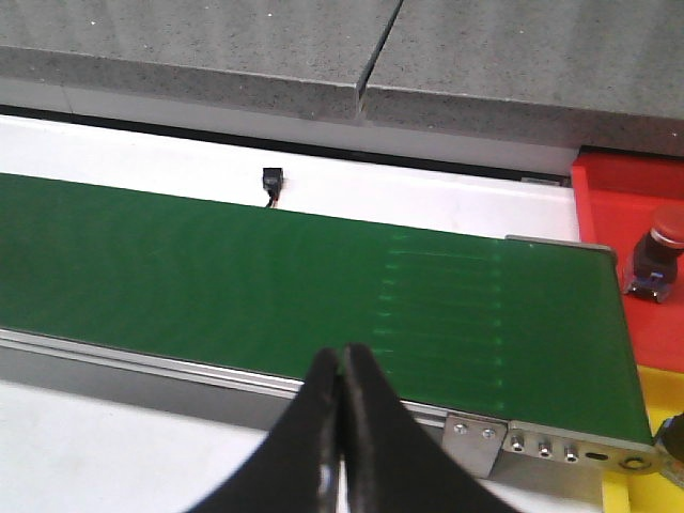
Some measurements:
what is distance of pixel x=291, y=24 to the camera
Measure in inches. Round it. Pixel x=291, y=24 lies at roughly 25 inches from the camera.
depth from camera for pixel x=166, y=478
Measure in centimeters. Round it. The camera is separated from pixel x=166, y=478 by 34 centimeters.
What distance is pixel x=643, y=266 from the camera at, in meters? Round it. Pixel x=643, y=266 lies at roughly 0.42 meters from the camera.
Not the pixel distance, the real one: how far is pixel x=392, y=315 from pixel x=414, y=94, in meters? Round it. distance from pixel x=392, y=315 to pixel x=414, y=94 is roughly 0.25 meters
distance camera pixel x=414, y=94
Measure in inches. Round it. Relative to the camera, pixel x=414, y=94 sits at a depth of 20 inches.
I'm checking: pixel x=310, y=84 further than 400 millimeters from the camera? yes
